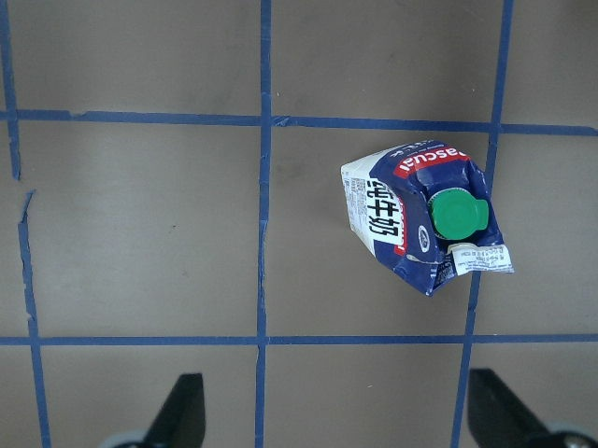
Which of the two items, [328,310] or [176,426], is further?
[328,310]

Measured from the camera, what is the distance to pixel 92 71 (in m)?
0.407

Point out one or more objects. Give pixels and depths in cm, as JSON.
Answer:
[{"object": "green cap", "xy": [458, 215], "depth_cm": 26.5}]

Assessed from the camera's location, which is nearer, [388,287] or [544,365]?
[388,287]

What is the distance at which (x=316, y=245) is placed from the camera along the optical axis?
0.458 metres

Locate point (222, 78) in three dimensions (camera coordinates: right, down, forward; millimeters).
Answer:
(-74, -141, 416)

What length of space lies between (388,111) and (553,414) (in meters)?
0.420

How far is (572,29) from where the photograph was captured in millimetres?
426

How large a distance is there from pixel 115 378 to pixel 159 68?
332mm

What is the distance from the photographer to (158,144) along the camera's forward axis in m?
0.425

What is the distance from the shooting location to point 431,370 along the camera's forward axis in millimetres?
500

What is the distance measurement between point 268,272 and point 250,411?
16.9 cm

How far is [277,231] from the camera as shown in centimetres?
45.2

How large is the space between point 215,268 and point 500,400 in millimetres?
365

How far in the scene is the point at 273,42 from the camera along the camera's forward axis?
1.350 feet

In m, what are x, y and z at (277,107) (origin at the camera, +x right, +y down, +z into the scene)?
(-0.023, -0.115, 0.425)

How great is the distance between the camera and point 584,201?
1.527 feet

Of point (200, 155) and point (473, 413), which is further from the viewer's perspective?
point (200, 155)
